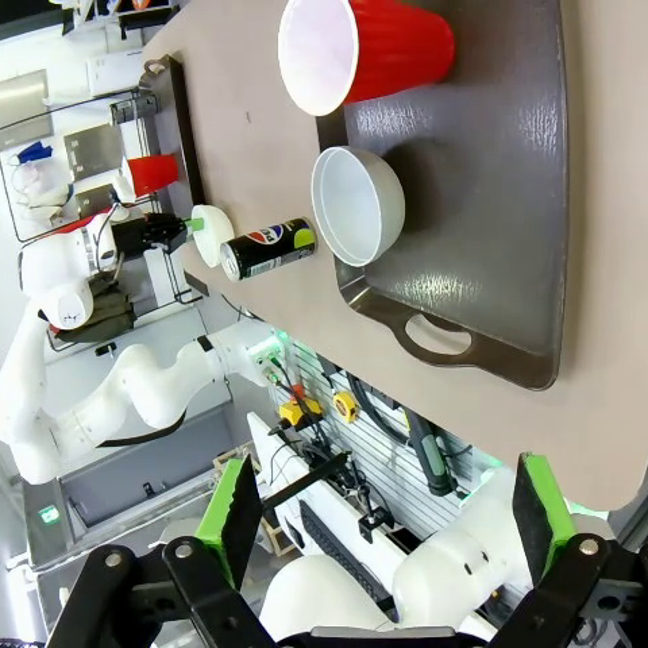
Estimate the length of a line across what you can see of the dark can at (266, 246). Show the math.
Actual size ≈ 4.9 cm
Edge pixels: (261, 230), (274, 267)
Apparent size = √((274 - 261)² + (267 - 230)²) = 39 px
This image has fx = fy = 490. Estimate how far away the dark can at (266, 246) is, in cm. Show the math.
Depth = focal length × actual size / apparent size = 490 × 4.9 / 39 = 61.6 cm
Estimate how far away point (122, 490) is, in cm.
417.0
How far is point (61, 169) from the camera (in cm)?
322.1
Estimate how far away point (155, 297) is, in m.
4.223
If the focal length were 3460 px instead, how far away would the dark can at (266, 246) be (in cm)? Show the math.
Depth = focal length × actual size / apparent size = 3460 × 4.9 / 39 = 434.7 cm
